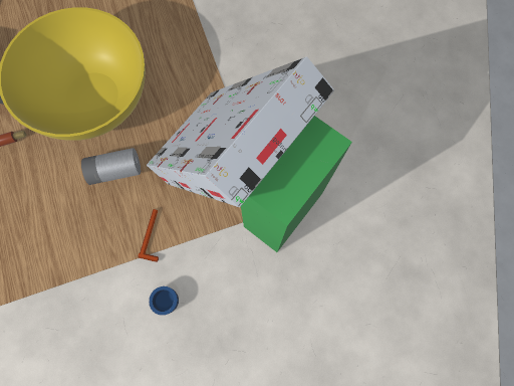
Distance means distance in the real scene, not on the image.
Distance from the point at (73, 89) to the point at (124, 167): 14.4 centimetres
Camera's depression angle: 75 deg
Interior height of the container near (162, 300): 1.3 centimetres
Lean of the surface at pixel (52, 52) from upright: 35 deg
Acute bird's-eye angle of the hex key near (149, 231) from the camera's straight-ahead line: 13 deg
